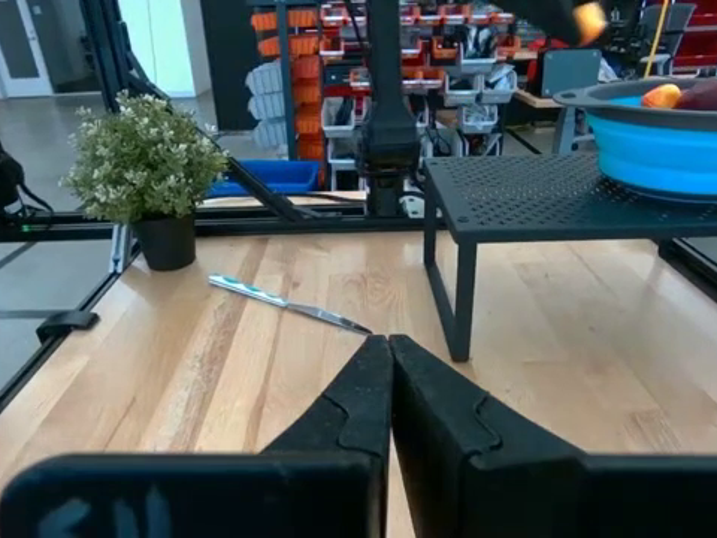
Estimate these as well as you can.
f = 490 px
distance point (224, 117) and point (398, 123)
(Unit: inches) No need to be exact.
Straight line: 153 inches.
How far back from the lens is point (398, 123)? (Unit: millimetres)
The depth is 661 millimetres.
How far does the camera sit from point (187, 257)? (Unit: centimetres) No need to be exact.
Maybe 64 centimetres.
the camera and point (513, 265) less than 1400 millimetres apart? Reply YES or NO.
YES
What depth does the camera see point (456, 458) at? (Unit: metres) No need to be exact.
Point (456, 458) sits about 0.06 metres away.
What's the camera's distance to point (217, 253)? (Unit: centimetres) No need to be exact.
It's about 67 centimetres away.
